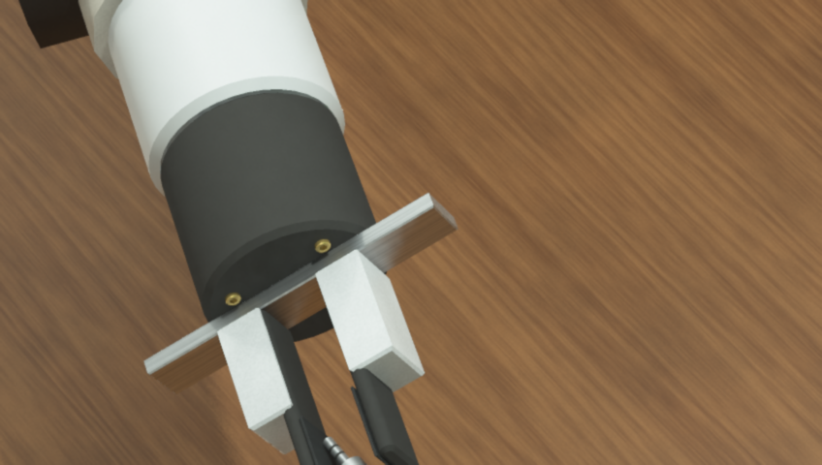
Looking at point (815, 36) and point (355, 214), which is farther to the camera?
point (815, 36)

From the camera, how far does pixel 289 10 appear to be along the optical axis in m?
1.036

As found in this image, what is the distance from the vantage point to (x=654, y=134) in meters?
1.276

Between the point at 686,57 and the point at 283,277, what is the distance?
0.354 m

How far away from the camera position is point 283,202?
0.975m

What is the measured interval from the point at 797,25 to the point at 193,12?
14.06 inches

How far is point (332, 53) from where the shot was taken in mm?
1320

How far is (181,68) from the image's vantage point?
1012 mm

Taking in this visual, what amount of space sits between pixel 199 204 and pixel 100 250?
0.302 meters

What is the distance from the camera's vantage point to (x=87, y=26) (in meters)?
1.066

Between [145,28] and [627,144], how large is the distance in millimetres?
305

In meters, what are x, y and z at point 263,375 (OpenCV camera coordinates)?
(-0.046, 0.044, 0.971)

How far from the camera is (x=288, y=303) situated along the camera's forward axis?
3.242 feet

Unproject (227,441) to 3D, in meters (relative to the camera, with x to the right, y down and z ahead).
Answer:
(-0.072, 0.082, 1.231)

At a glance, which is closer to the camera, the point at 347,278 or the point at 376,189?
the point at 347,278

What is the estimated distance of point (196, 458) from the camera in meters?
1.229

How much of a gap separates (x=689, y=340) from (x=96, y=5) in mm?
302

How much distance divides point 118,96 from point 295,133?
13.44 inches

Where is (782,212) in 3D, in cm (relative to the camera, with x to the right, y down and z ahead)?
(14.9, -0.8, 124.9)

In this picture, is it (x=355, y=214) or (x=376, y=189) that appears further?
(x=376, y=189)

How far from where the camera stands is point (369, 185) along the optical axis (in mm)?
1283
